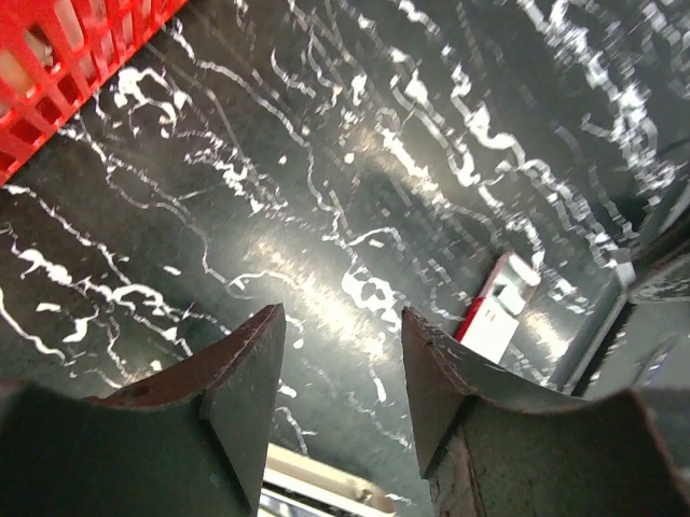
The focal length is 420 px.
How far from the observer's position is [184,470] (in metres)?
0.060

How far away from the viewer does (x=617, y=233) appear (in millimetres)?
398

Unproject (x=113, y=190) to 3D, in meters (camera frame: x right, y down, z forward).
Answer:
(-0.140, -0.044, 0.251)

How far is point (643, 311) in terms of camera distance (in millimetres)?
406

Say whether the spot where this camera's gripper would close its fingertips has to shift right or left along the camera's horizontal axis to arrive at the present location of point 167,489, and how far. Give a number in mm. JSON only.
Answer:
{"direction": "left", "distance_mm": 24}

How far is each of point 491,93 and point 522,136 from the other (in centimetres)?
4.6

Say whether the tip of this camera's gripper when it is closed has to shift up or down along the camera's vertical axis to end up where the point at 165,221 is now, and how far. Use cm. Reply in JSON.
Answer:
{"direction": "up", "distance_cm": 4.5}

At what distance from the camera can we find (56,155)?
24.0 centimetres

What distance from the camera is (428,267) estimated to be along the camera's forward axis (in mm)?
325

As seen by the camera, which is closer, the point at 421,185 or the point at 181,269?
the point at 181,269

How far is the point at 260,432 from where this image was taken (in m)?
0.109

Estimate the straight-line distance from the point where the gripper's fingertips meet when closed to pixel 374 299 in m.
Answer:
0.162

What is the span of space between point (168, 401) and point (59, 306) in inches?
8.68

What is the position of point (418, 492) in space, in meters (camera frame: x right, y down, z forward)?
(0.056, 0.177, 0.321)

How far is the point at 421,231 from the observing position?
323 millimetres

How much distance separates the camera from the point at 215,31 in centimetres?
27.2

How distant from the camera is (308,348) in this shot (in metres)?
0.291

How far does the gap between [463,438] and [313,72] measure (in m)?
0.279

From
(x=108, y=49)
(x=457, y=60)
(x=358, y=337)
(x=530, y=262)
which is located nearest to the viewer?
(x=108, y=49)

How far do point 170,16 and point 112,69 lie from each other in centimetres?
5.8

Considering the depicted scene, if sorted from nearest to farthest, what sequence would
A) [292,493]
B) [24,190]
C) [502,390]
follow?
[502,390] < [24,190] < [292,493]

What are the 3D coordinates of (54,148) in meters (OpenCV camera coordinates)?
(-0.169, -0.066, 0.240)

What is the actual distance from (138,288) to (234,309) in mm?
59

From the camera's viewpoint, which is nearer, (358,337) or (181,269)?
(181,269)

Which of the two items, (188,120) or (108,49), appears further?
(188,120)

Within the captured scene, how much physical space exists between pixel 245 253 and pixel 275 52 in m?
0.139

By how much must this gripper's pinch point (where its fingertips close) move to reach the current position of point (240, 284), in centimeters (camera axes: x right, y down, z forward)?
(-6.7, -0.5, 12.7)
